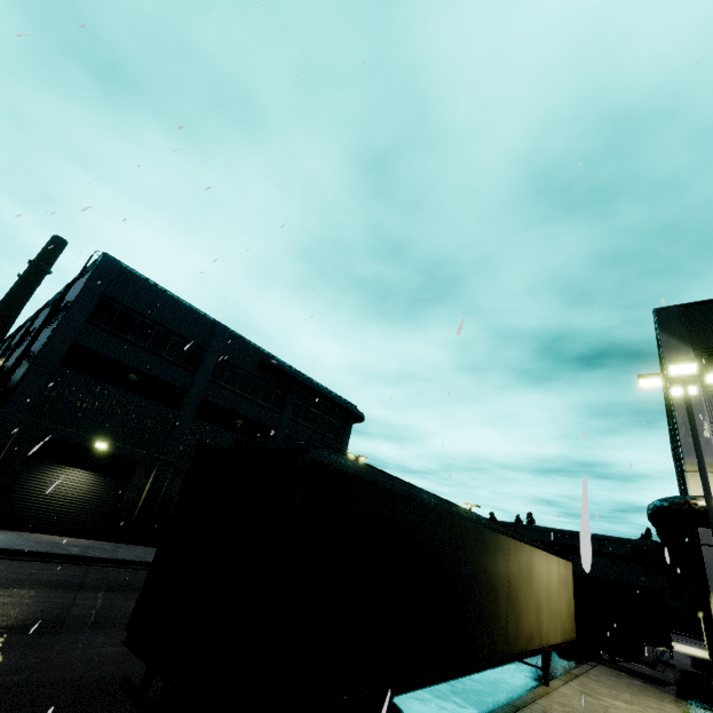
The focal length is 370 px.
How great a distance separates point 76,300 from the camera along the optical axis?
67.4ft

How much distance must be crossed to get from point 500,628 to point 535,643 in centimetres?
278

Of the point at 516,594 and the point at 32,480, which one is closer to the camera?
the point at 516,594

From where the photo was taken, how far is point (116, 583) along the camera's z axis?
13.2 metres

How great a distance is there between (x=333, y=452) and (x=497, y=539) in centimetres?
626

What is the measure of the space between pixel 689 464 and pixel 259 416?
25.5 meters

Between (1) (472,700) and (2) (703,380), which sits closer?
(1) (472,700)

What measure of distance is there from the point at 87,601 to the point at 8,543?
7253 millimetres

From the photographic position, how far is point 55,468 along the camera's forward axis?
1933cm

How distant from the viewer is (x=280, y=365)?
29.9 meters

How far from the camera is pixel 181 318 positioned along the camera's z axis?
25289mm

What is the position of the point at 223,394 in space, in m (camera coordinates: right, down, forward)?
(-9.77, 2.78, 26.98)

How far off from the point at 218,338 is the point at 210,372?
264 cm

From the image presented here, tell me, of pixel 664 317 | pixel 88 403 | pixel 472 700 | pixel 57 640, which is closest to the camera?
pixel 57 640

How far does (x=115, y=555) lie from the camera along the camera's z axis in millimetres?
16719

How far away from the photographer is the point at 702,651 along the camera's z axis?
30419 mm

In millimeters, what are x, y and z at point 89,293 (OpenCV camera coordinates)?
(-15300, -3607, 21108)

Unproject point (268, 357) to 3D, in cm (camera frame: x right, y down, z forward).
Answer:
(-736, 10, 3057)

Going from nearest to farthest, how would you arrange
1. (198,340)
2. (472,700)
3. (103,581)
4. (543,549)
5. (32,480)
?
1. (472,700)
2. (543,549)
3. (103,581)
4. (32,480)
5. (198,340)

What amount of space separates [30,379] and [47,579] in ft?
36.7

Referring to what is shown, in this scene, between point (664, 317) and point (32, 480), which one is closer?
point (664, 317)

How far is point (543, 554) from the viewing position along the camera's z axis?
1163cm

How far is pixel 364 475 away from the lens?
17.5ft
